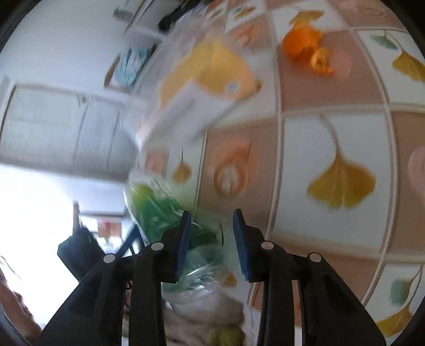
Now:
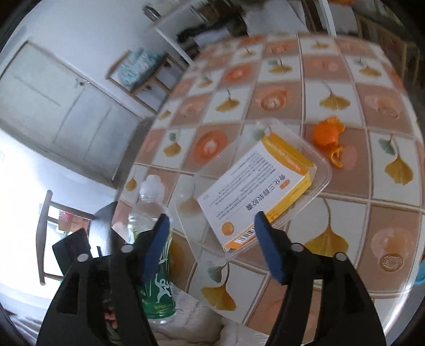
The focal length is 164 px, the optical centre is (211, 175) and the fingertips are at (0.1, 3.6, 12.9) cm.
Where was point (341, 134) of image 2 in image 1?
[320, 40]
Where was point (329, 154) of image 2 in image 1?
[309, 63]
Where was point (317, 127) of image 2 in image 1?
[285, 39]
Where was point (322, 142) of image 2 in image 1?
[295, 53]
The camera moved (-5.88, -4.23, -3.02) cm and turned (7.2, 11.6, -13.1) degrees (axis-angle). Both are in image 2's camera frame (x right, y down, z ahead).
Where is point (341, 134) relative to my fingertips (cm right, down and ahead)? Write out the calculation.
Same point in image 1: (320, 40)
Lens distortion: too large to triangulate
Estimated depth ≈ 16.1 cm
Right of the camera ≈ 17.4 cm
Down from the camera ≈ -5.4 cm
Offset = (right, down, depth) - fingertips = (17.4, -5.4, 16.1) - (0.1, 3.6, 12.9) = (17.3, -9.0, 3.2) cm
Between the fingers? no
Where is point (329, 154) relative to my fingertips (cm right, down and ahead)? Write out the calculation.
Same point in image 1: (309, 63)
Lens distortion: significant, but it mostly cancels in the depth
Without the rotation = (309, 63) rotated by (-7.2, -11.6, 13.1) degrees = (281, 117)
Disparity in x = 281 - 329 = -48 px
Pixels from centre = 281 - 211 = 70 px
Depth = (focal length * move right - pixels from centre * move ahead) / disparity = (164 * (-5.88) - 70 * (-3.02)) / (-48) = (-964.32 - (-211.4)) / (-48) = -752.92 / (-48) = 15.7 cm
Right of the camera ≈ 14.2 cm
Down from the camera ≈ -2.4 cm
Offset = (right, down, depth) - fingertips = (14.2, -2.4, 15.7) - (0.1, 3.6, 12.9) = (14.1, -6.0, 2.8) cm
Between the fingers? no
